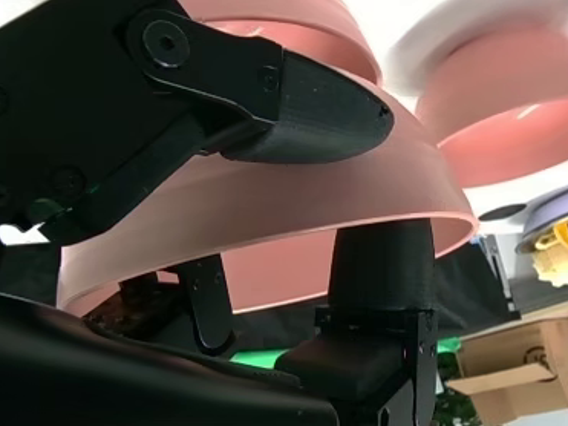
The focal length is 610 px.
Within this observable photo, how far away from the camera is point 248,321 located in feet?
2.742

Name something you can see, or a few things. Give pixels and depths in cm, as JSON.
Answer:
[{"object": "cardboard box", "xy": [518, 374], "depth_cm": 197.1}]

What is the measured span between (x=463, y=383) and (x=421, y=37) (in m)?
1.997

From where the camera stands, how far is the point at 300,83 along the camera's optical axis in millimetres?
98

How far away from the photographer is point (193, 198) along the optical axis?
0.120m

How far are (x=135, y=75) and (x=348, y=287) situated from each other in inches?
2.72

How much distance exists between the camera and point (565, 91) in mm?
265

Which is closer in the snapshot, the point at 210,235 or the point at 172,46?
the point at 172,46

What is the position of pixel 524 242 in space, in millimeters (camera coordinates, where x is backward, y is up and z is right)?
(-694, -35, 287)

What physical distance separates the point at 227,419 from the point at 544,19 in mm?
310

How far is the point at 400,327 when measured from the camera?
0.127 meters

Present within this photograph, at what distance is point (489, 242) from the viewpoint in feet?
3.653

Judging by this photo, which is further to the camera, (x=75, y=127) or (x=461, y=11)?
(x=461, y=11)

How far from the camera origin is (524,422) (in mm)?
2418

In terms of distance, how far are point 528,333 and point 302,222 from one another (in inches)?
83.24

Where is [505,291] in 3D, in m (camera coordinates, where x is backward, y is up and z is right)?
(-1.093, -0.148, 0.418)

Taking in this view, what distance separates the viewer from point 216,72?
0.285 feet

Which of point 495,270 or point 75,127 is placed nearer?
point 75,127
